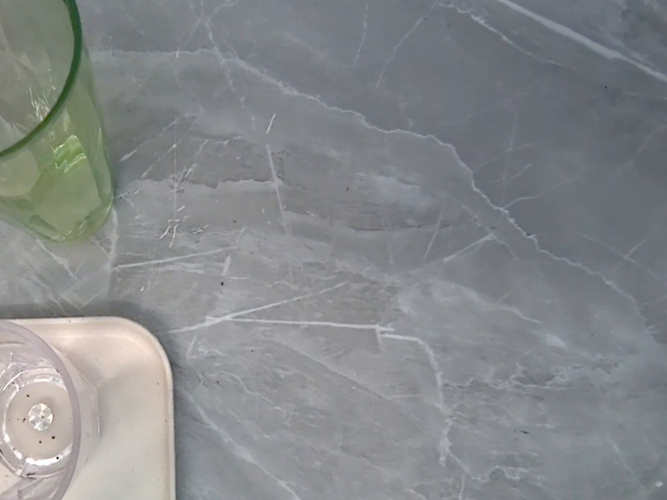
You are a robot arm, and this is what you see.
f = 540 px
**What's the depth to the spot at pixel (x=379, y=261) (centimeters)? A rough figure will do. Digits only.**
32

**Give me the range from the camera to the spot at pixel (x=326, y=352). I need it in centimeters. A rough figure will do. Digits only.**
30

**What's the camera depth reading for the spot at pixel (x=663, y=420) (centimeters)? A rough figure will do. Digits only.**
33

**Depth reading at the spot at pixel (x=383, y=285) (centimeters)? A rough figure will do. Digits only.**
32

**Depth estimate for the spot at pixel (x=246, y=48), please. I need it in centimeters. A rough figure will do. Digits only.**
34

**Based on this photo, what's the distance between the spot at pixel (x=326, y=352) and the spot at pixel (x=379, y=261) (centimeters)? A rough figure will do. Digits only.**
6

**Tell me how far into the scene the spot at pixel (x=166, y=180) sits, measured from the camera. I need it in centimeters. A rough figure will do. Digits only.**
31

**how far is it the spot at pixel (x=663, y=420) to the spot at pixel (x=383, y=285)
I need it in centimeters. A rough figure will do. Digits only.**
14

